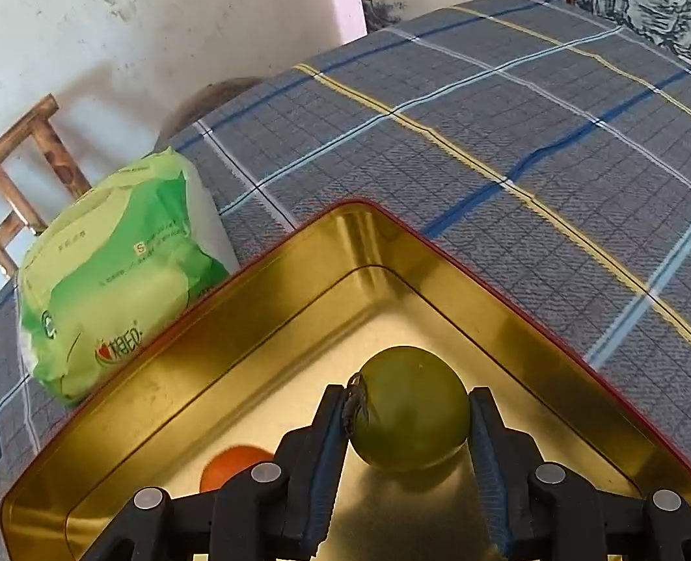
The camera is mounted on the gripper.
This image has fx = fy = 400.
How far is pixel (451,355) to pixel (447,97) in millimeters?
I'd say 204 mm.
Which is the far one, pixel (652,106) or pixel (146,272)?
Pixel (652,106) is farther.
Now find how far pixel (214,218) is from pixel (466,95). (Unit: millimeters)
It comes to 202 mm.
